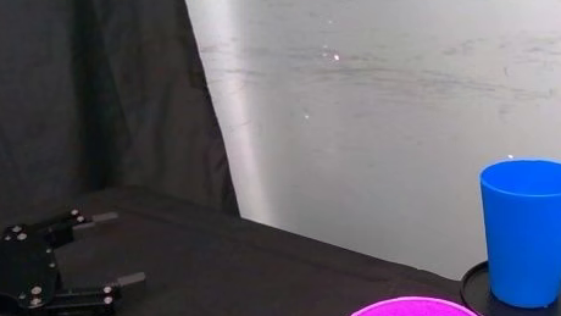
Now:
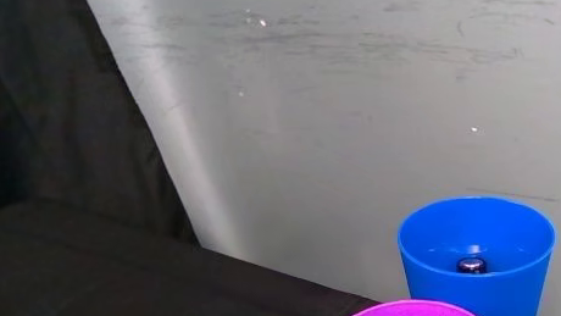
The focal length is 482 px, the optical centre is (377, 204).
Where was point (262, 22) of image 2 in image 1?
[336, 57]
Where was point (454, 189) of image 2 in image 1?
hidden
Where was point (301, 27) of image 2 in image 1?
[370, 63]
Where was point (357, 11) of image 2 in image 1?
[420, 52]
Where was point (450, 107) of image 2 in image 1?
[492, 136]
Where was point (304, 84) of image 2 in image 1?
[365, 111]
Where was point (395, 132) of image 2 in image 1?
[441, 155]
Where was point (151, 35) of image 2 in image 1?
[235, 63]
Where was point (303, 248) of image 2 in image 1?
hidden
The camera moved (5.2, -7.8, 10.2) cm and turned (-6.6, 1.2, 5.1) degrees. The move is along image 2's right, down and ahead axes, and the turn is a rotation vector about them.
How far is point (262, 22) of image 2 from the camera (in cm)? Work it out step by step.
In image 1: (336, 57)
Lens distortion: small
Corrected for the turn = (336, 57) rotated by (6.6, -1.2, -5.1) degrees = (308, -2)
Parallax in x = 308 - 262 = 46 px
Pixels from centre = 308 - 377 = -69 px
Depth = (focal length * move right - pixels from centre * move ahead) / parallax = (482 * 5.2 - (-69) * 10.2) / 46 = (2506.4 - (-703.8)) / 46 = 3210.2 / 46 = 69.8 cm
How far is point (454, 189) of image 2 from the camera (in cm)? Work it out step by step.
In image 1: hidden, so can't triangulate
Depth by eye: about 68.0 cm
